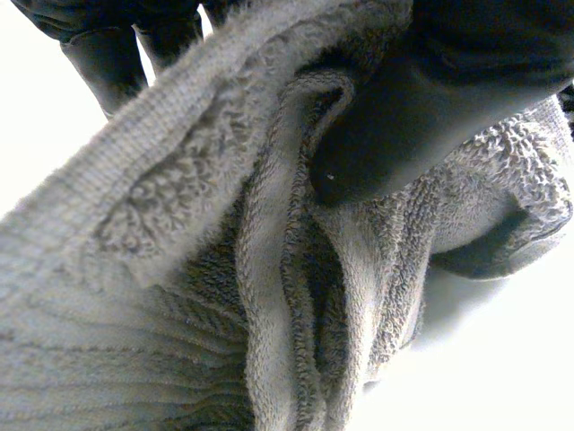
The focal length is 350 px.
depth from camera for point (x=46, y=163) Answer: 0.600 metres
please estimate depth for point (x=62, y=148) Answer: 0.602 metres
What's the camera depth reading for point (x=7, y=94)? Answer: 0.549 metres
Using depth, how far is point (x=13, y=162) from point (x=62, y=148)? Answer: 0.076 metres
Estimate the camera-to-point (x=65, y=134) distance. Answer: 0.598 metres
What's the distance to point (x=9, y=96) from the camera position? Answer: 0.551 metres
